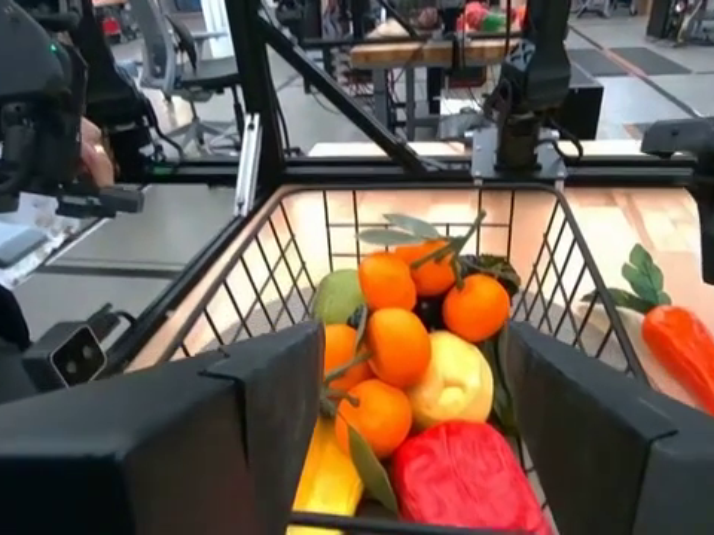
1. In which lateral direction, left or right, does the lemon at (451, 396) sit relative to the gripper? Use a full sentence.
Compared with the jaws, the lemon at (451, 396) is off to the right.
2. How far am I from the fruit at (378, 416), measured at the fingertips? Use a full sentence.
Right now, the fruit at (378, 416) is 6.0 inches from the gripper tips.
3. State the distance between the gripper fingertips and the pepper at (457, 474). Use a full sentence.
The distance from the fingertips to the pepper at (457, 474) is 5.6 inches.
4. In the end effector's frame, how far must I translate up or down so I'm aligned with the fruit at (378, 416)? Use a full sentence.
The up/down offset of the fruit at (378, 416) from the tool axis, in the gripper's own frame, is 4.1 inches down.
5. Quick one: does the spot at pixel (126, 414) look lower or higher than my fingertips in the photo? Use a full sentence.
In the photo, the spot at pixel (126, 414) appears lower than the fingertips.
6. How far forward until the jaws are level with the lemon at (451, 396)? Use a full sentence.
Only counting the approach direction, the lemon at (451, 396) is forward of the fingertip plane by 5.1 inches.
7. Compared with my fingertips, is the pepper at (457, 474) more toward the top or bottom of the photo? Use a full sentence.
The pepper at (457, 474) is nearer the bottom of the photo than the fingertips.
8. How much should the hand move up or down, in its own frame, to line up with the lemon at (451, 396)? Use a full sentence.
The TCP, moving up or down in the tool frame to center on the lemon at (451, 396), needs to go 4.1 inches down.
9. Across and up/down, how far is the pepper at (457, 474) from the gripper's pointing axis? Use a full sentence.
To center the pepper at (457, 474) on the tool axis, the gripper moves 1.2 inches right and 4.5 inches down.
